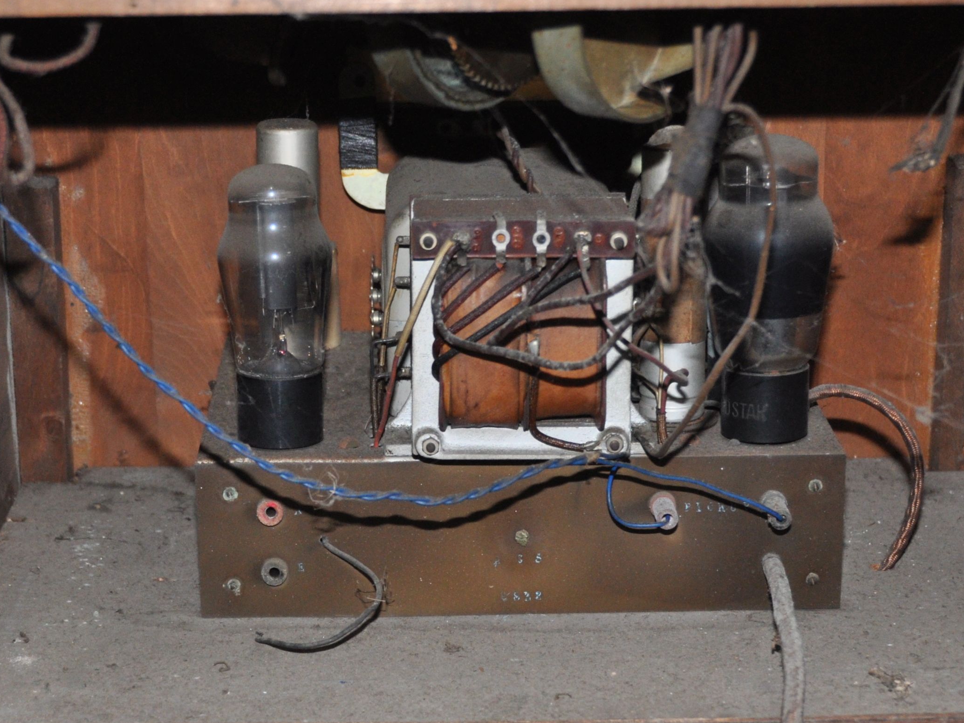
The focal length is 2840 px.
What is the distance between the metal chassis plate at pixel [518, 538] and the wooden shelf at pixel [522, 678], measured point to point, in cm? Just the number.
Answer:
6.8
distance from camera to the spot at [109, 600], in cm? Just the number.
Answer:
118.8
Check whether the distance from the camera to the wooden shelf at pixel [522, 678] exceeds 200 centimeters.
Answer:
no
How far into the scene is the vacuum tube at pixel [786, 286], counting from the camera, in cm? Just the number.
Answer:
116.0
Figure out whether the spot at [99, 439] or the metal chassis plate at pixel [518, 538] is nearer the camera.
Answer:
metal chassis plate at pixel [518, 538]
